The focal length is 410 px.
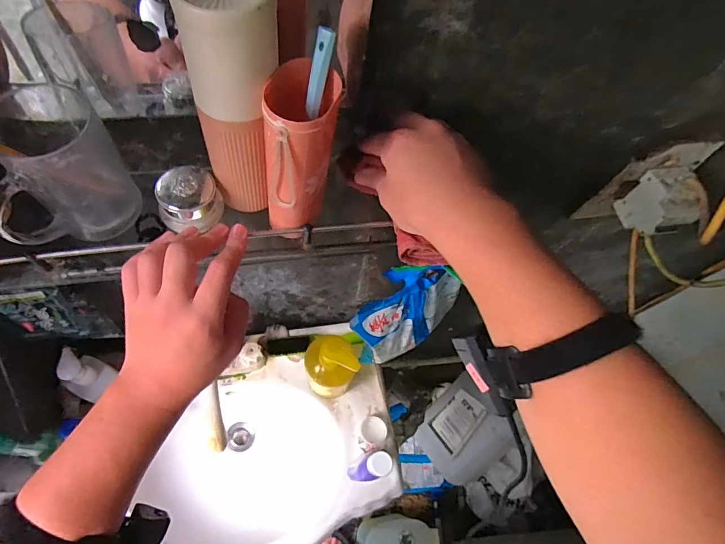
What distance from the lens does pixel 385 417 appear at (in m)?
0.771

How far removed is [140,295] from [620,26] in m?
0.505

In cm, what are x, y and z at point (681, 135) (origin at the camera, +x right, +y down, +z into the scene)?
(38.4, -16.6, 53.8)

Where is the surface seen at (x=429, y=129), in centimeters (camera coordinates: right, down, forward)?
(5.3, -11.6, 33.9)

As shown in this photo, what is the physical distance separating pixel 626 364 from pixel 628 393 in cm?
1.7

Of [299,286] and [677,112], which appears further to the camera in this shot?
[299,286]

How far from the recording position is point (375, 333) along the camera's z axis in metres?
0.569

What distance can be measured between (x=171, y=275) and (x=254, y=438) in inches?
25.23

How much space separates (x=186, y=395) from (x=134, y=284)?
10.3 cm

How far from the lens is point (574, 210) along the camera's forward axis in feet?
2.052

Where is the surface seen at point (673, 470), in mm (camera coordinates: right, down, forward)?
(152, 98, 218)

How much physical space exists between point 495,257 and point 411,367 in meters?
0.961

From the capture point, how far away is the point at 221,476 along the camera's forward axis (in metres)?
0.837

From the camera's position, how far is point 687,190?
55.7 cm

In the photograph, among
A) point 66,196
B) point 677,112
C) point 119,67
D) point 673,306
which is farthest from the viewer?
point 673,306

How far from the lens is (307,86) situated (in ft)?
0.969

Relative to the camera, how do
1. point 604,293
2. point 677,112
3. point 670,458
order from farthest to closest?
point 604,293 > point 677,112 > point 670,458

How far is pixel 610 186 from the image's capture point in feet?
1.959

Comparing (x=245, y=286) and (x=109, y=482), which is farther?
(x=245, y=286)

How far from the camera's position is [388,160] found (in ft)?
1.123

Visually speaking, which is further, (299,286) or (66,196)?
(299,286)

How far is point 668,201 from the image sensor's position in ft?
1.855

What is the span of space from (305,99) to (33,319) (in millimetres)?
423
